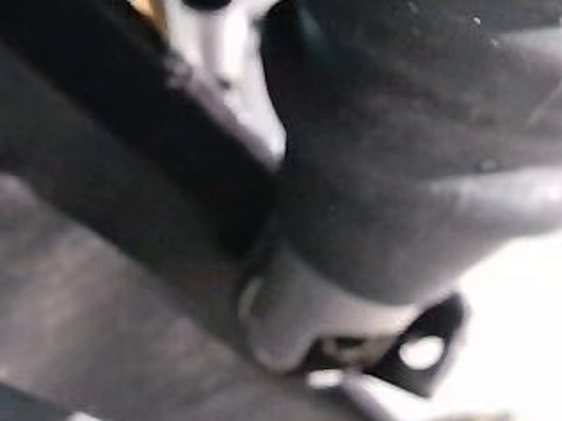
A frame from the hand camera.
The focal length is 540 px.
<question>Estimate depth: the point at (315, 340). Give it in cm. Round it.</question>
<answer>around 10cm</answer>
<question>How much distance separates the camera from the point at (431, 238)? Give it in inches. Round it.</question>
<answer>around 3in</answer>
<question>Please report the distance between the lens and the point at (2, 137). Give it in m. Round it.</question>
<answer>around 0.10m</answer>
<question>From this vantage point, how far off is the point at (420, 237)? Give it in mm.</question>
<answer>around 68mm</answer>
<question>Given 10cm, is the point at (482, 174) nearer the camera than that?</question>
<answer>yes</answer>
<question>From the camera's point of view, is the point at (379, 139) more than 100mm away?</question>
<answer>no</answer>
